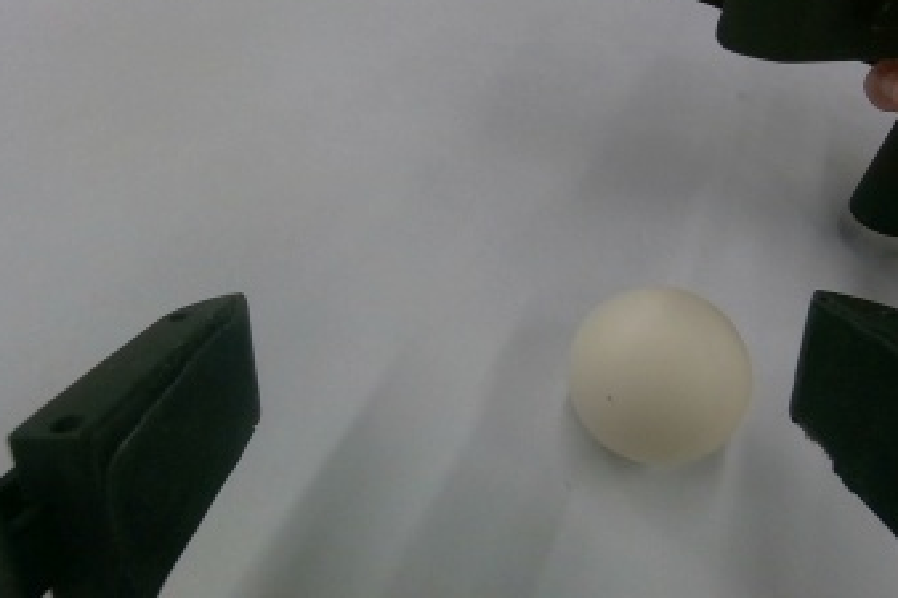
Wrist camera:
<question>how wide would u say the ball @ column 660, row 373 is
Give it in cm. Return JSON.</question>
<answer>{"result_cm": 3.9}</answer>
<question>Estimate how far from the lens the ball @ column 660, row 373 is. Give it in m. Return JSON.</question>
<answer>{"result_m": 0.118}</answer>
